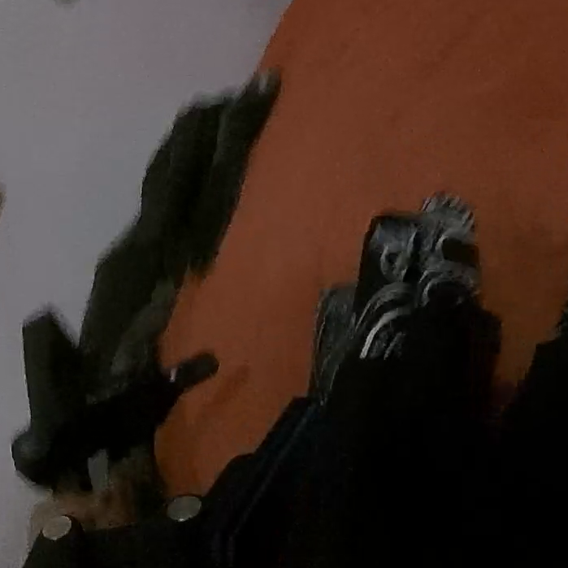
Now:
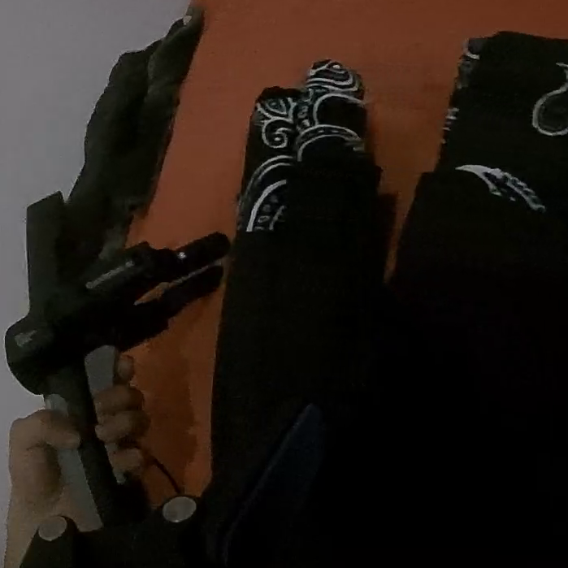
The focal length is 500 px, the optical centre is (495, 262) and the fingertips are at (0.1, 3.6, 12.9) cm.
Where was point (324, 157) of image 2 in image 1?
[443, 296]
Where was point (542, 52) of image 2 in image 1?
out of view
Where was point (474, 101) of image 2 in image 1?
out of view
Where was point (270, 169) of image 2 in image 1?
[389, 297]
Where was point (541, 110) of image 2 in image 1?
out of view
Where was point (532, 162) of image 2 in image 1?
out of view
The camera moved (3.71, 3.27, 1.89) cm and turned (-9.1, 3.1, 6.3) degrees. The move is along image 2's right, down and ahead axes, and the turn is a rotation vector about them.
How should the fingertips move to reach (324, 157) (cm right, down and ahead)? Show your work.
Same point in image 1: (443, 296)
Lens distortion: too large to triangulate
Depth by eye: about 20.6 cm
Right of the camera: about -7.5 cm
Down from the camera: about -4.6 cm
Offset = (right, down, depth) - fingertips = (-7.5, -4.6, 20.6) - (0.1, 3.6, 12.9) = (-7.6, -8.2, 7.7) cm
If I closed now, would that point be between the fingertips? no
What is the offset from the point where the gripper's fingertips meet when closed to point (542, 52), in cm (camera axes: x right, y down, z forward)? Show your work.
Same point in image 1: out of view, so can't triangulate
Depth by eye: about 17.2 cm
Right of the camera: about 1.7 cm
Down from the camera: about -7.7 cm
Offset = (right, down, depth) - fingertips = (1.7, -7.7, 17.2) - (0.1, 3.6, 12.9) = (1.6, -11.3, 4.3) cm
If I closed now, would that point be between the fingertips? no
